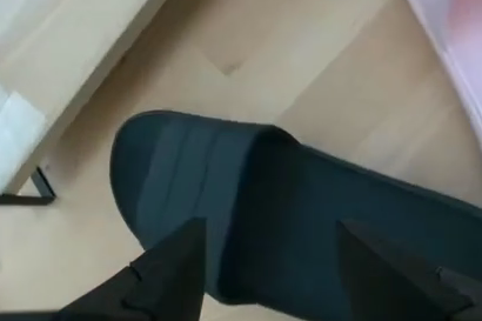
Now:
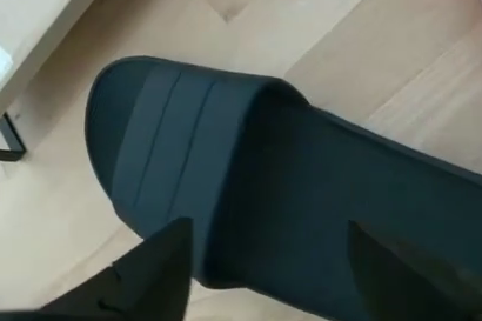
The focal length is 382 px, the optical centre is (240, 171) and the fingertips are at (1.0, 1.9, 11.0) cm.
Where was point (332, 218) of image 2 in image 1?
[326, 236]
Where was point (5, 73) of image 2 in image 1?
[41, 128]
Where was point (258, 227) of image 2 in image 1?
[263, 249]
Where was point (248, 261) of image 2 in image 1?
[258, 279]
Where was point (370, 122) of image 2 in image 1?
[353, 157]
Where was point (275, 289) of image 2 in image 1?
[283, 303]
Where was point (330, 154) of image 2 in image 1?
[321, 185]
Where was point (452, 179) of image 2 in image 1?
[423, 200]
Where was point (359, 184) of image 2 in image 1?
[346, 208]
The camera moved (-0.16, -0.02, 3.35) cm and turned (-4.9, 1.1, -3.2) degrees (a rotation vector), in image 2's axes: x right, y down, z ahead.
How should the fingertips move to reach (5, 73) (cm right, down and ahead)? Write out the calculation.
In image 1: (41, 128)
Lens distortion: small, but the parallax is too slight for a reliable depth
Estimated depth ≈ 22.6 cm
Right of the camera ≈ -14.1 cm
Down from the camera ≈ -5.9 cm
Offset = (right, down, depth) - fingertips = (-14.1, -5.9, 22.6) - (1.0, 1.9, 11.0) = (-15.1, -7.8, 11.6) cm
Between the fingers? no
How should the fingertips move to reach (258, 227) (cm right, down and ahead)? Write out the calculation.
In image 1: (263, 249)
Lens distortion: small, but the parallax is too slight for a reliable depth
Estimated depth ≈ 18.3 cm
Right of the camera = (x - centre x) × depth / focal length = (258 - 240) × 18.3 / 382 = 0.9 cm
Down from the camera = (y - centre y) × depth / focal length = (227 - 171) × 18.3 / 382 = 2.7 cm
Offset = (right, down, depth) - fingertips = (0.9, 2.7, 18.3) - (1.0, 1.9, 11.0) = (-0.1, 0.8, 7.3) cm
Between the fingers? no
